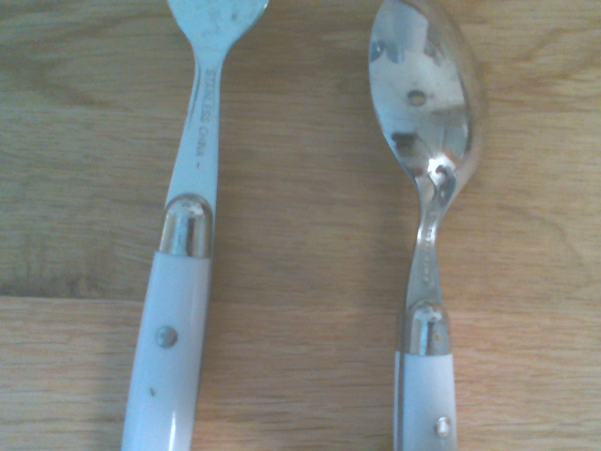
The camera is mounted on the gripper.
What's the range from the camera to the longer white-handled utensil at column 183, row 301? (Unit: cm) The depth is 13 cm.
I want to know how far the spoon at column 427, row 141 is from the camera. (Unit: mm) About 129 mm.
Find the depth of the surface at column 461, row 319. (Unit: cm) I'd say 14 cm.
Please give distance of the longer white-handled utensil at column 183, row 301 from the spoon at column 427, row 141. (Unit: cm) Just about 7 cm.
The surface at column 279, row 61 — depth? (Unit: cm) About 15 cm.
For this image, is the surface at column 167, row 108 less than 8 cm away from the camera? no
